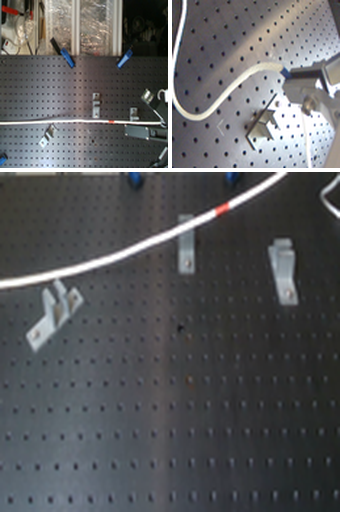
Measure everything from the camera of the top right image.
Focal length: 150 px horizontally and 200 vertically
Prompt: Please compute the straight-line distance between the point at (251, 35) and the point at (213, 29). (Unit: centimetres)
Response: roughly 7.1 cm

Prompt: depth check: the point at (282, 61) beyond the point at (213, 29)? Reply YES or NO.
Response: YES

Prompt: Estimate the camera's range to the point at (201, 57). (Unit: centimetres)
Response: roughly 22.2 cm

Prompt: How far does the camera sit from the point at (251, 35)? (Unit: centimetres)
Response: roughly 27.1 cm

